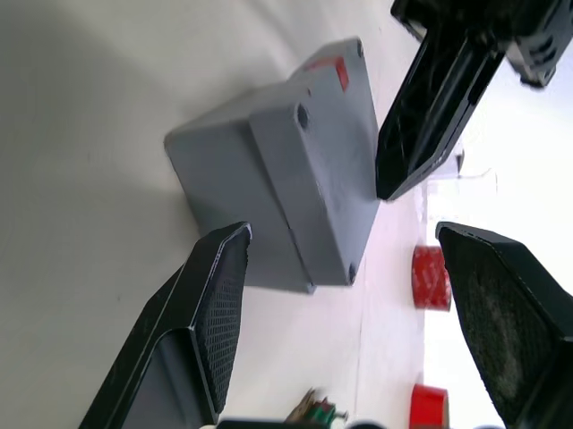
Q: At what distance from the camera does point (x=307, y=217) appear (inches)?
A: 4.4 inches.
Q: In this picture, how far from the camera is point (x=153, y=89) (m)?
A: 0.132 metres.
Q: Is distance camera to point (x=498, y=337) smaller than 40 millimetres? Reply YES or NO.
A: NO.
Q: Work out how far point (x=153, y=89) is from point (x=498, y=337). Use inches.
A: 5.2 inches.
